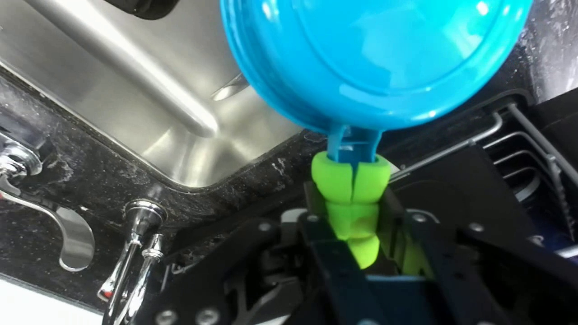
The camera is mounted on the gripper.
(1) If you measured from the camera, how much farther would pixel (472, 101) be than pixel (334, 69) (metres)?
Solution: around 0.155 metres
(2) If you measured from the camera, how much farther would pixel (104, 181) be than pixel (342, 67) (metres)?
Solution: around 0.284 metres
(3) If you measured from the camera, how much farther would pixel (459, 113) be than pixel (355, 157) (metres)?
Solution: around 0.113 metres
